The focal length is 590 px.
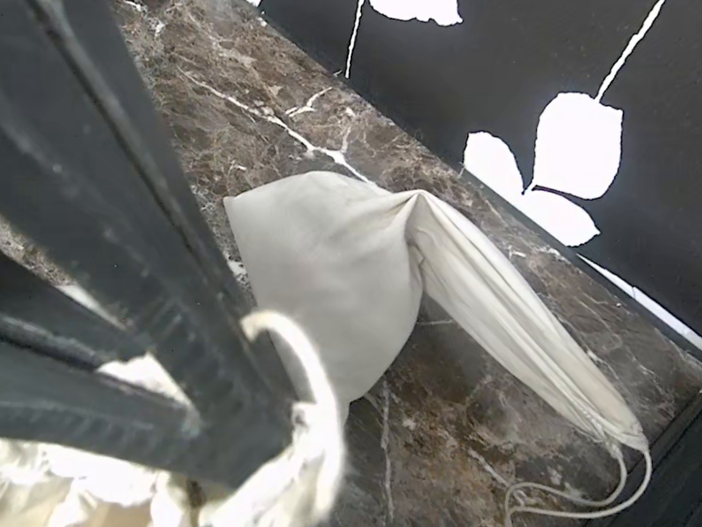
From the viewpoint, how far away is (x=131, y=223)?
69 millimetres

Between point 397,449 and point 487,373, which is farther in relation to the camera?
point 487,373

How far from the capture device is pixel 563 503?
0.426 meters

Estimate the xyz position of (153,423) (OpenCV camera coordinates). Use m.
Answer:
(-0.031, 0.023, 0.089)

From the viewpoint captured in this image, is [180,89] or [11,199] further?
[180,89]

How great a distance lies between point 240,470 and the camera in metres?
0.094

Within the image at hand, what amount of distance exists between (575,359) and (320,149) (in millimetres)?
290

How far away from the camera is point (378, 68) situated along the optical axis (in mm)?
644

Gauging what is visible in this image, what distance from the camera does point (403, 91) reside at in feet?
2.102

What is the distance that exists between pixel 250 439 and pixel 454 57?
54.7 cm

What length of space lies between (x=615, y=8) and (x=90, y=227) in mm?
507

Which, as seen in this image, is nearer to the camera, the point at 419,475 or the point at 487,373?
the point at 419,475

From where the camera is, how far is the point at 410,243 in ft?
1.207

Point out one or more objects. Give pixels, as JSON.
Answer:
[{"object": "drawstring", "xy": [317, 404]}]

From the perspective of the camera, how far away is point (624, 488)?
0.413 meters

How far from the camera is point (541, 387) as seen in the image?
410mm

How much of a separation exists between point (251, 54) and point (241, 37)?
3.0 centimetres

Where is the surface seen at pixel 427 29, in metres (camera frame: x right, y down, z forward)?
(0.069, -0.213, 0.589)
